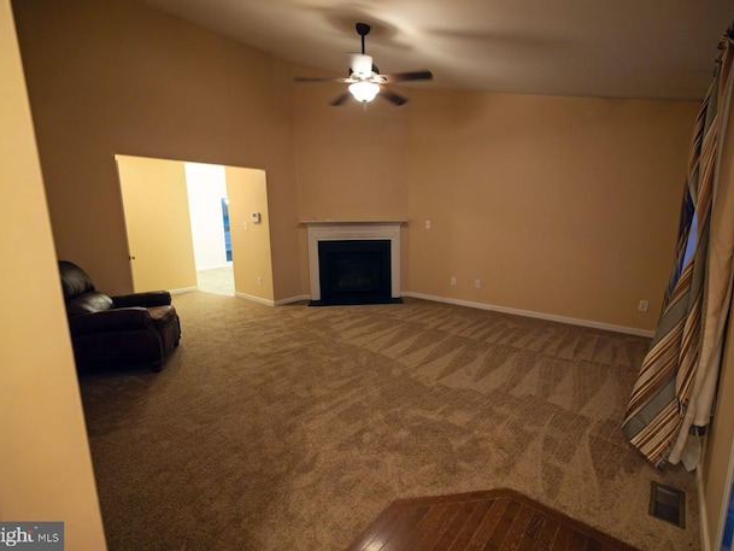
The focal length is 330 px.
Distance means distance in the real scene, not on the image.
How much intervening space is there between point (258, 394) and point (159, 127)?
3228mm

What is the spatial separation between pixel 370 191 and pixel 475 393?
12.0 ft

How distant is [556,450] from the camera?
2.09 meters

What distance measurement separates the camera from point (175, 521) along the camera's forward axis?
158cm

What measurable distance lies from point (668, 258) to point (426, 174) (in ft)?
10.5

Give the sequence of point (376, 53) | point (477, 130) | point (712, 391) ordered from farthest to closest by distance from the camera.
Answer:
point (477, 130)
point (376, 53)
point (712, 391)

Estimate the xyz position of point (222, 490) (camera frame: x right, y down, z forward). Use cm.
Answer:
(-78, 115, 177)

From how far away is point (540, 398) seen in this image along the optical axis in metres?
2.66

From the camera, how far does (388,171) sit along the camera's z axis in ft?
17.7

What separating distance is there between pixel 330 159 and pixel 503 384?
4032 mm

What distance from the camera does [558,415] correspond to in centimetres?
243

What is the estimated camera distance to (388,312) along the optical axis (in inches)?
192

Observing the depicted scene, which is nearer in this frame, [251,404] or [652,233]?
[251,404]

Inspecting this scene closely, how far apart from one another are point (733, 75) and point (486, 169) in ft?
10.6

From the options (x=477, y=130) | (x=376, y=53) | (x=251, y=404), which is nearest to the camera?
(x=251, y=404)

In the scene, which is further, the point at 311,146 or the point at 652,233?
the point at 311,146

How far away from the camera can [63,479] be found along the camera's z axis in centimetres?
75

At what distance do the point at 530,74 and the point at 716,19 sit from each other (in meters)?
1.67

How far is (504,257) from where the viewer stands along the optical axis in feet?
15.7

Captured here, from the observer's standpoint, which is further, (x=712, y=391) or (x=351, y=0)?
(x=351, y=0)

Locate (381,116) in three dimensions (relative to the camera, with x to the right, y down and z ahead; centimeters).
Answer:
(22, -250, 523)

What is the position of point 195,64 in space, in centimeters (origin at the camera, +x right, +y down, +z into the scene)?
(-210, -259, 404)

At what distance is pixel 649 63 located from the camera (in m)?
2.68
